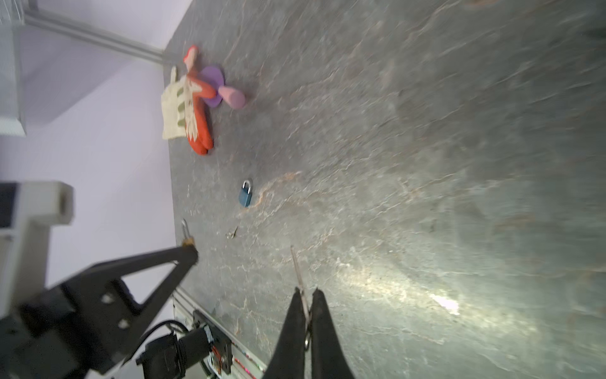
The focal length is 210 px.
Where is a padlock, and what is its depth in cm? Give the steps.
Position in the image: (247, 188)
Endpoints: (242, 205), (249, 181)
Apparent span = √((249 - 242)² + (205 - 181)²) = 25 px
Real span ≈ 4.2 cm
Distance = focal length × real span / apparent span = 210 × 4.2 / 25 = 35.3 cm
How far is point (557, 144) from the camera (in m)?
0.131
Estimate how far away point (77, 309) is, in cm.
14.4
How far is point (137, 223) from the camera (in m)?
0.650
